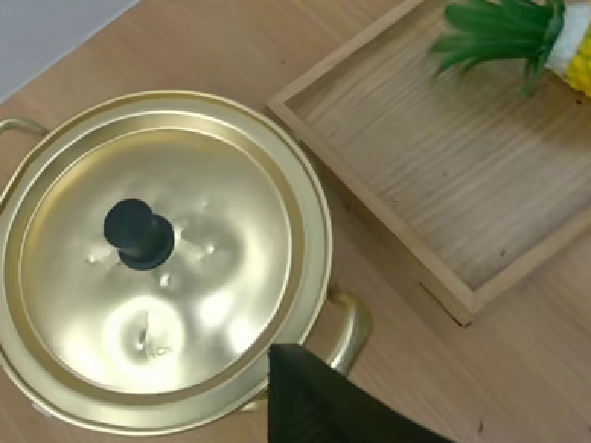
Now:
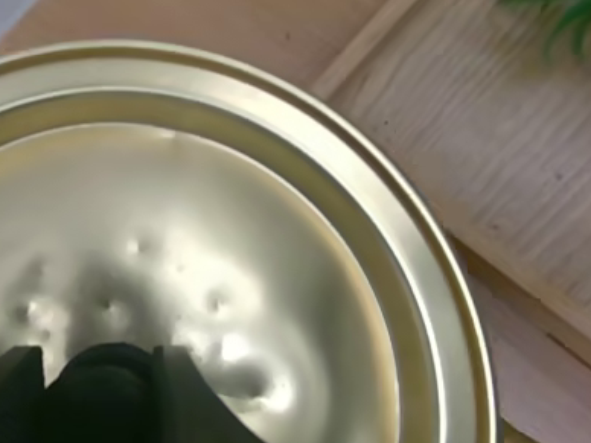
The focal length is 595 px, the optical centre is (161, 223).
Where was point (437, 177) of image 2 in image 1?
[361, 163]
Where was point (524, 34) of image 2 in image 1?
[443, 77]
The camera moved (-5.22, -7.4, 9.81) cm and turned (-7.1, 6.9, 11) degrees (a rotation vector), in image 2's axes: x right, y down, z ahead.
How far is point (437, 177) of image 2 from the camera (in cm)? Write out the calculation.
Match in image 1: (361, 163)
Lens distortion: small
Corrected for the turn = (361, 163) rotated by (7.1, -6.9, -11) degrees = (266, 60)
Parallax in x = 266 - 437 = -171 px
Pixels from centre = 266 - 161 = 105 px
Depth = (focal length · move right - pixels from centre · move ahead) / parallax = (595 · (-5.22) - 105 · 9.81) / (-171) = (-3105.9 - 1030.05) / (-171) = -4135.95 / (-171) = 24.2 cm
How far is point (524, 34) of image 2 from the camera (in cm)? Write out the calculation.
Match in image 1: (443, 77)
Lens distortion: small
Corrected for the turn = (443, 77) rotated by (7.1, -6.9, -11) degrees = (331, -40)
Parallax in x = 331 - 524 = -193 px
Pixels from centre = 331 - 161 = 170 px
Depth = (focal length · move right - pixels from centre · move ahead) / parallax = (595 · (-5.22) - 170 · 9.81) / (-193) = (-3105.9 - 1667.7) / (-193) = -4773.6 / (-193) = 24.7 cm
